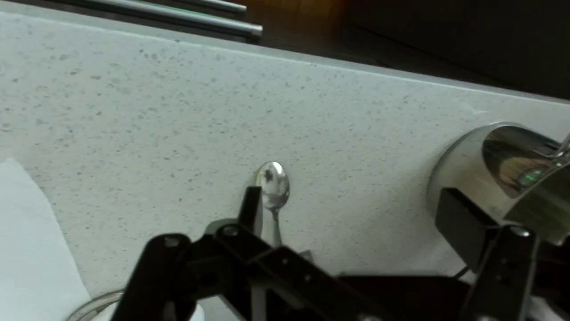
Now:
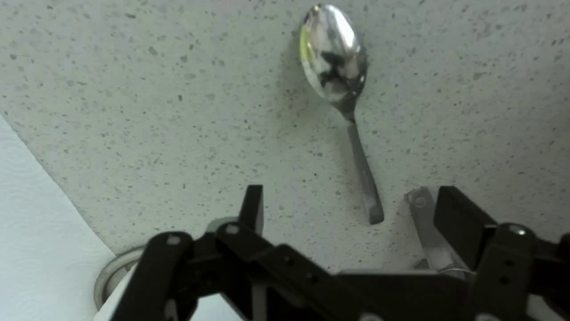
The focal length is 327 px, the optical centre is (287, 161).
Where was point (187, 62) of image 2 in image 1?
[191, 182]
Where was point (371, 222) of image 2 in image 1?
hidden
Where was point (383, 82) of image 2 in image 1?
[294, 197]
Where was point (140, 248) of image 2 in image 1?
[116, 292]
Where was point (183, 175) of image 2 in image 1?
hidden
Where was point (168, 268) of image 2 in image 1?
on the gripper
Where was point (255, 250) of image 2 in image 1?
on the gripper
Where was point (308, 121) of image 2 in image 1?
hidden
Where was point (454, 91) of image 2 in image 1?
[328, 202]
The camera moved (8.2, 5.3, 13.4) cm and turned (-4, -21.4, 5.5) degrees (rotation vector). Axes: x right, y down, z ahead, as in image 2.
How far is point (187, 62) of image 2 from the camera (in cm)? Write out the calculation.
In image 1: (191, 182)
Lens distortion: small
Corrected for the turn = (191, 182) rotated by (4, 21.4, -5.5) degrees = (317, 162)
Disparity in x = 317 - 187 = 130 px
Pixels from centre = 317 - 287 = 30 px
Depth = (focal length * move right - pixels from centre * move ahead) / disparity = (327 * 8.2 - 30 * 13.4) / 130 = (2681.4 - 402) / 130 = 2279.4 / 130 = 17.5 cm
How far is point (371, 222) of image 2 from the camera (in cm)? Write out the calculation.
In image 1: hidden, so can't triangulate
Depth ≈ 25.0 cm
